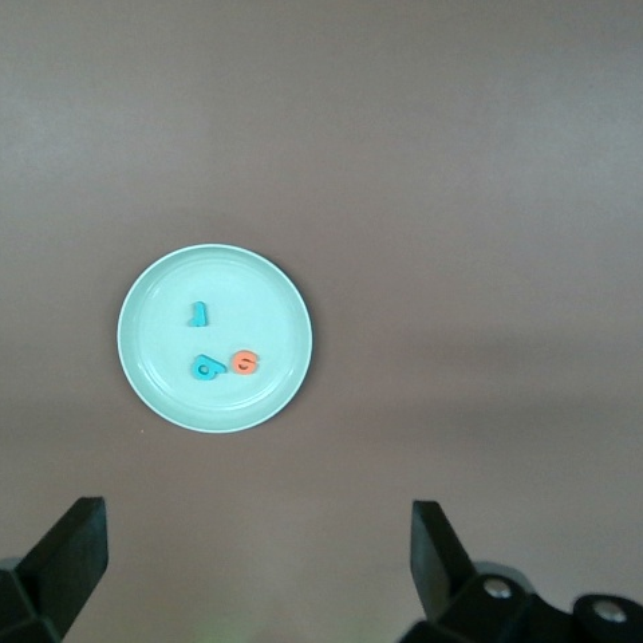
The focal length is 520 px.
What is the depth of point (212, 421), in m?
0.556
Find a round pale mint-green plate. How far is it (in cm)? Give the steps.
Position in the image: (257, 314)
Endpoints: (118, 338), (311, 338)
Size in the image = 311 - 118 = 193 px
Actual size ~ 19.7 cm
Depth = focal length * actual size / size in the image = 520 * 19.7 / 193 = 53.1 cm
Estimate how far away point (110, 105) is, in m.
0.507
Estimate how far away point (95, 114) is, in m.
0.508
